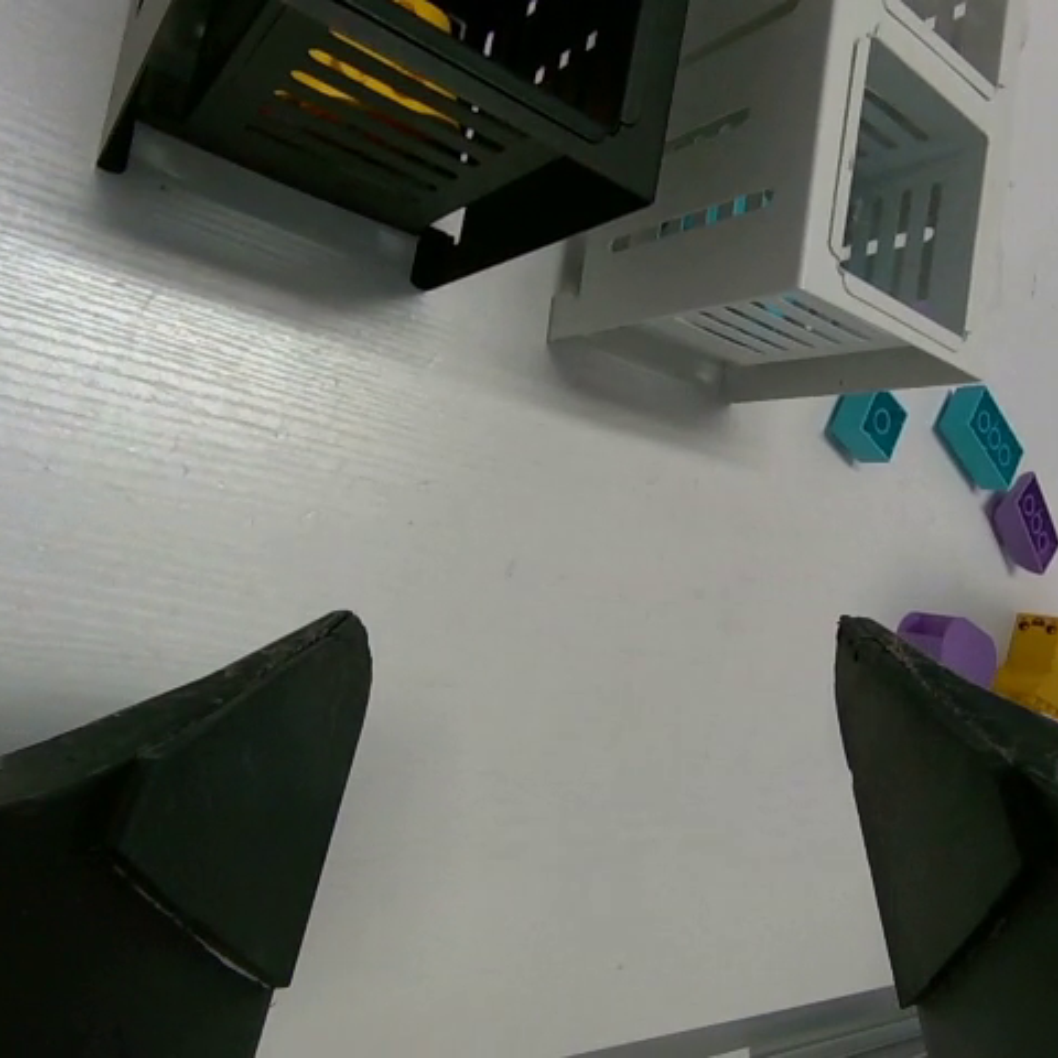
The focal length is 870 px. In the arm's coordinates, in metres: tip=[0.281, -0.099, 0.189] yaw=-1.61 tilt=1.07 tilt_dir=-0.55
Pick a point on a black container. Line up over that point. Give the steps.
Black container: pixel (360, 100)
Spot straight below the gripper: (259, 584)
Gap right in the picture ≈ -0.005 m (measured parallel to the ground, though from here the point appears right of the landing spot)
Gap up in the picture ≈ 0.123 m
Picture right, in the arm's axes = (cos(yaw), sin(yaw)) = (cos(-1.61), sin(-1.61)) = (-0.039, -0.999)
Picture up, in the arm's axes = (-sin(yaw), cos(yaw)) = (0.999, -0.039)
Move = gap right · picture right + gap up · picture up = -0.005 · (-0.039, -0.999) + 0.123 · (0.999, -0.039) = (0.123, 0.000) m
Target = tip + move = (0.281, -0.099) + (0.123, 0.000) = (0.404, -0.099) m
Distance to move = √(0.123² + 0.000²) = 0.123 m
Lined up to begin with (within 0.02 m)? 0.123 ≥ 0.02, so no
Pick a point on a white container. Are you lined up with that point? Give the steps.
White container: pixel (823, 199)
Spot straight below the gripper: (259, 584)
Gap right in the picture ≈ 0.117 m
Gap up in the picture ≈ 0.115 m
Picture right, in the arm's axes = (cos(yaw), sin(yaw)) = (cos(-1.61), sin(-1.61)) = (-0.039, -0.999)
Picture up, in the arm's axes = (-sin(yaw), cos(yaw)) = (0.999, -0.039)
Move = gap right · picture right + gap up · picture up = 0.117 · (-0.039, -0.999) + 0.115 · (0.999, -0.039) = (0.110, -0.121) m
Target = tip + move = (0.281, -0.099) + (0.110, -0.121) = (0.391, -0.220) m
Distance to move = √(0.110² + (-0.121)²) = 0.164 m
Lined up (within 0.02 m)? 0.164 ≥ 0.02, so no
